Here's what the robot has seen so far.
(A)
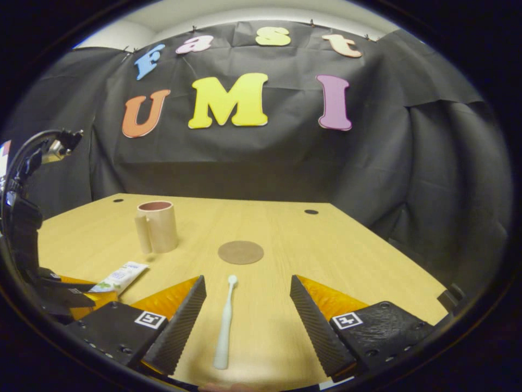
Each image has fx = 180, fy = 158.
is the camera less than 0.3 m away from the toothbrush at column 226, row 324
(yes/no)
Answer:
Yes
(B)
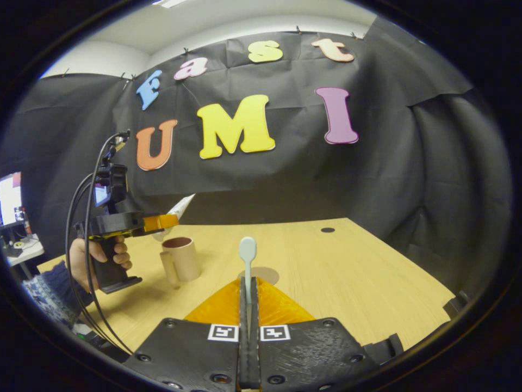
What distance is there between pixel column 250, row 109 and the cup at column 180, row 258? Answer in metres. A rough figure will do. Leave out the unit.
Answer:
0.72
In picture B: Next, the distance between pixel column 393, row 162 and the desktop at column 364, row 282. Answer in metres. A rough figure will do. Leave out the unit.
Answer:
0.63
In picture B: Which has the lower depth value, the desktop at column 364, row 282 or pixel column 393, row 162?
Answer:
desktop at column 364, row 282
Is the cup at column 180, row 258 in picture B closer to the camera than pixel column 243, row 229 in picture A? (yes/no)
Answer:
Yes
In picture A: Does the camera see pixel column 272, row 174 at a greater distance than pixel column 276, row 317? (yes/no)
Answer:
Yes
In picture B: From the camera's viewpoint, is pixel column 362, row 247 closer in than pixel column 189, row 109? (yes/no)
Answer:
Yes
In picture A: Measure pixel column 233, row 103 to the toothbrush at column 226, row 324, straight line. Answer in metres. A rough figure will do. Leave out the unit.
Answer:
0.80
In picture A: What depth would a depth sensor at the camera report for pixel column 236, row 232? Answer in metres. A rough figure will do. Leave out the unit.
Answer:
0.41
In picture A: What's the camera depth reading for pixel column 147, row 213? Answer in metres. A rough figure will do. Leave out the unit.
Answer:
0.25
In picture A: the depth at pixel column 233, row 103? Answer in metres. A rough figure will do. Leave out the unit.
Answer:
0.65
